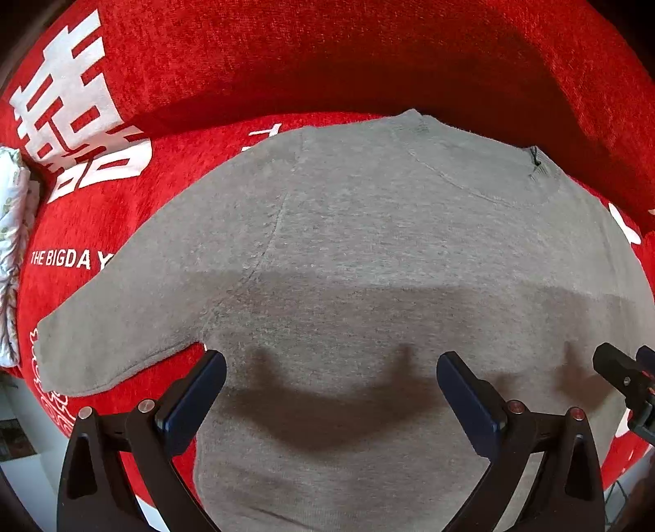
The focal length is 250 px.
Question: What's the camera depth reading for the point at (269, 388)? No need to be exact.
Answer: 140 millimeters.

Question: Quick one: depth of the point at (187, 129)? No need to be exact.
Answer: 214 millimeters.

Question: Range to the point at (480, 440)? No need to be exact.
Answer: 64 millimeters.

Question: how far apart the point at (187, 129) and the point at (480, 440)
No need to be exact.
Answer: 343 millimeters.

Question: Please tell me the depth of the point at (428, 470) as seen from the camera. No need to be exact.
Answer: 114 millimeters.

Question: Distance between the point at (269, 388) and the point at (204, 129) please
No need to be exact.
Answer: 259 millimeters.

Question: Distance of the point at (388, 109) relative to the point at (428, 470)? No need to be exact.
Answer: 281 millimeters.

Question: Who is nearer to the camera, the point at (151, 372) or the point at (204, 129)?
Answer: The point at (151, 372).

